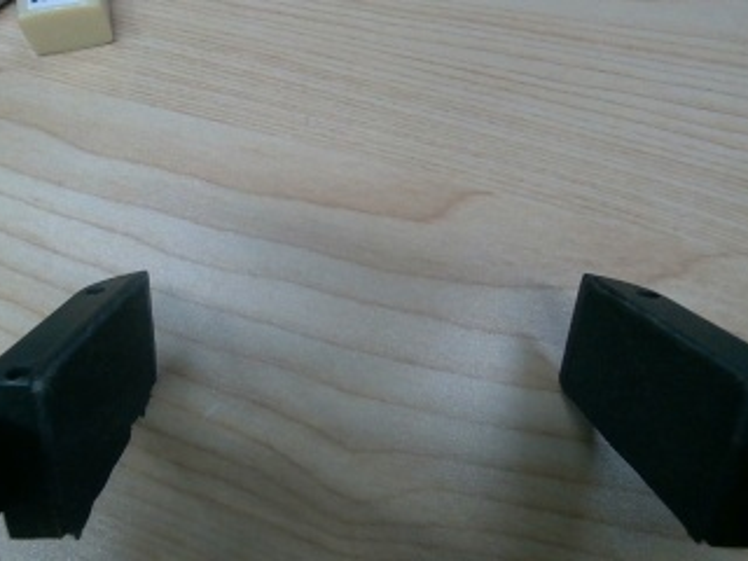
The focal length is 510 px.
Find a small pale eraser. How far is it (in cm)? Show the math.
Pixel: (66, 26)
Edge pixels: (22, 26), (111, 26)
Apparent size = 111 - 22 = 89 px
Physical size ≈ 2.3 cm
Distance = focal length * physical size / apparent size = 510 * 2.3 / 89 = 13.2 cm
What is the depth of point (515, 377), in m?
0.101
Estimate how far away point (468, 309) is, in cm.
10.8
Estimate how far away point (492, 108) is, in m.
0.134
